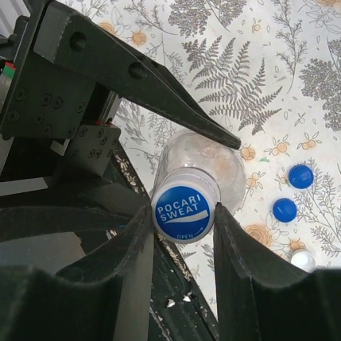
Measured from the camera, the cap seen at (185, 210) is 5 inches away.
